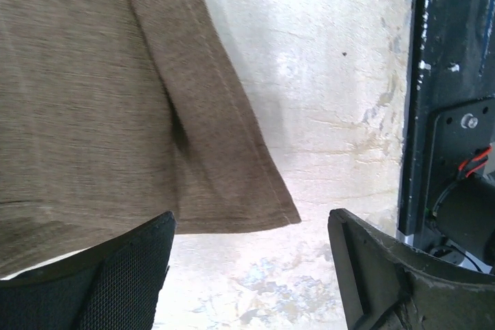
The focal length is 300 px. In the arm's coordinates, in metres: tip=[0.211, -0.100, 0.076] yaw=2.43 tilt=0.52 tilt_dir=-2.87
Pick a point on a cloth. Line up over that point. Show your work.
Cloth: pixel (118, 134)
Where the gripper would land: (240, 186)
Error right in the picture ≈ -0.062 m
Error up in the picture ≈ 0.036 m
Picture right, in the arm's axes = (cos(yaw), sin(yaw)) = (cos(2.43), sin(2.43)) = (-0.757, 0.653)
Picture up, in the arm's axes = (-sin(yaw), cos(yaw)) = (-0.653, -0.757)
Move = error right · picture right + error up · picture up = -0.062 · (-0.757, 0.653) + 0.036 · (-0.653, -0.757) = (0.023, -0.068) m
Goal = tip + move = (0.211, -0.100) + (0.023, -0.068) = (0.234, -0.168) m
Distance to move = √(0.023² + (-0.068)²) = 0.072 m
Already lined up (within 0.02 m)? 0.072 ≥ 0.02, so no
